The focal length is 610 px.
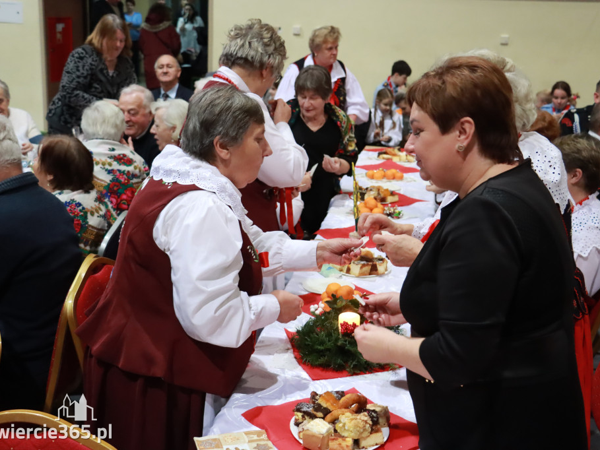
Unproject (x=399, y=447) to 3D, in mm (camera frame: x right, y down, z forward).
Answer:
(240, 537, 1473)

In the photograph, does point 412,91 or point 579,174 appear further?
point 579,174

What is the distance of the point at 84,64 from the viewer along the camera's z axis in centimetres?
518

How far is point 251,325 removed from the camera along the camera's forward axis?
163cm

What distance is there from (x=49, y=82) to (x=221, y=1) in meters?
2.90

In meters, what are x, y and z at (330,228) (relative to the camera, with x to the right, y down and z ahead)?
(0.17, 0.02, 3.39)

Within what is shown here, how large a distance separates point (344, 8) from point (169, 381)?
356 inches

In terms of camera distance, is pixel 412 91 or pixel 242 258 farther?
pixel 242 258

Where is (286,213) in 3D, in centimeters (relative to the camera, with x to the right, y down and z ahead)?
(-7, -6, 305)

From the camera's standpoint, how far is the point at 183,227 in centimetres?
152

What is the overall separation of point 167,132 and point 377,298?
2797 mm

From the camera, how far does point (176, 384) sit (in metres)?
1.65

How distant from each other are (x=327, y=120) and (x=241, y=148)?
8.72 feet

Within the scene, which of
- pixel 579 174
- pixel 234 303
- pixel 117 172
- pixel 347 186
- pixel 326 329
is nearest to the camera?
pixel 234 303

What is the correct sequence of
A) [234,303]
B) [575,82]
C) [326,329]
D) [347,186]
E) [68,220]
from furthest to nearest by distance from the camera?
1. [575,82]
2. [347,186]
3. [68,220]
4. [326,329]
5. [234,303]

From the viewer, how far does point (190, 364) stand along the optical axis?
64.3 inches

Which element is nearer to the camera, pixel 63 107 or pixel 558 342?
pixel 558 342

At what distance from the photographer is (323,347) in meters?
1.85

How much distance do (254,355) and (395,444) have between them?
57 centimetres

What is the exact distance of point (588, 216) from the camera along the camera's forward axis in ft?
10.4

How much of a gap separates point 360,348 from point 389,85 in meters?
8.36

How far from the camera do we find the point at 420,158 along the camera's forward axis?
1.22 meters

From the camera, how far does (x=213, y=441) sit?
139 centimetres
